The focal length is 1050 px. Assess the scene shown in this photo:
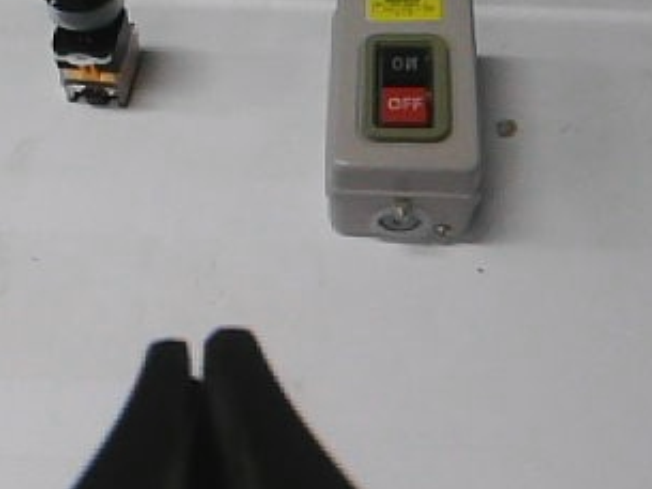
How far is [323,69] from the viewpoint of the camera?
49.1 cm

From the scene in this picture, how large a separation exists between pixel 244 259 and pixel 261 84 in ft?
0.31

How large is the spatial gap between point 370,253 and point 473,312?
0.05 m

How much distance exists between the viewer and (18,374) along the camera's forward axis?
0.40 metres

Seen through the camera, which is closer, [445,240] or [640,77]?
[445,240]

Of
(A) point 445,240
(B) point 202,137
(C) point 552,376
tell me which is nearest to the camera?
(C) point 552,376

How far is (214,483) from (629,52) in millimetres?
449

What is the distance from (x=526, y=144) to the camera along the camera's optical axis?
468 mm

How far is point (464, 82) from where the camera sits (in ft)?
1.38

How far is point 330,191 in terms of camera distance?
41.6cm

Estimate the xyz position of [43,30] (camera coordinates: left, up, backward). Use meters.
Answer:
(0.139, 0.105, -0.502)

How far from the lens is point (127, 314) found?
42.0cm

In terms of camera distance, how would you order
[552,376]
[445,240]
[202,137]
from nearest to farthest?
[552,376], [445,240], [202,137]

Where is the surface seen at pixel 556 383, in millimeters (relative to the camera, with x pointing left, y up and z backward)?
(-83, -50, -409)

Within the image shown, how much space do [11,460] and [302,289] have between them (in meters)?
0.13

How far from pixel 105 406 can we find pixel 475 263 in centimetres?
15.6

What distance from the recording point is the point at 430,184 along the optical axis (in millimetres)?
405

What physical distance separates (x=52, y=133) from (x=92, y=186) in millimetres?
37

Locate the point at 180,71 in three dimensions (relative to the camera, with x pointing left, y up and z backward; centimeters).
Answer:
(6.8, 8.1, -48.9)

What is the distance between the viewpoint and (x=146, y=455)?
87 millimetres

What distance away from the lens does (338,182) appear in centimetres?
40.8

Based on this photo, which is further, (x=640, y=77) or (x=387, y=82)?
(x=640, y=77)

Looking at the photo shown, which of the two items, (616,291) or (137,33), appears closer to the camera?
(616,291)
